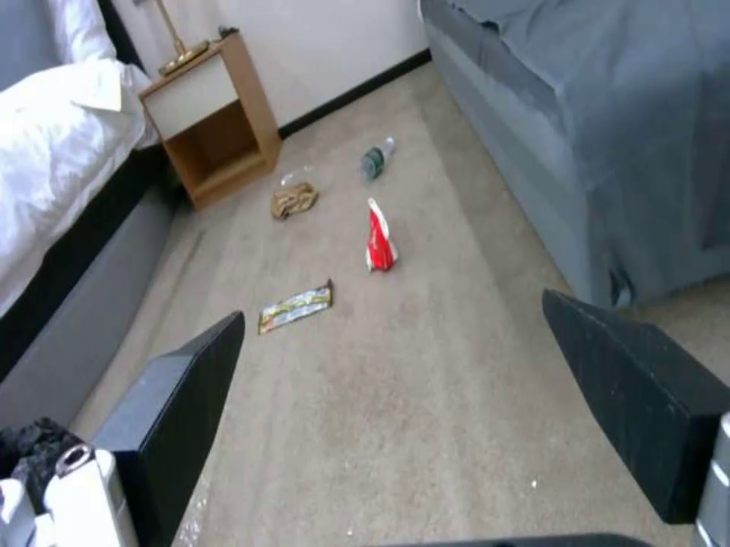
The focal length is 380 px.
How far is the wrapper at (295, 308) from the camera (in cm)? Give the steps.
Actual size: about 20.2 cm
Opposite edges: (259, 324), (332, 292)
Size in the image = sqrt((332 - 259)^2 + (324 - 292)^2) = 80 px
Depth = focal length * actual size / size in the image = 380 * 20.2 / 80 = 96.0 cm
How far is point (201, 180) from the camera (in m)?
1.778
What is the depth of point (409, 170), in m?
1.193
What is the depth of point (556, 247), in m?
0.649
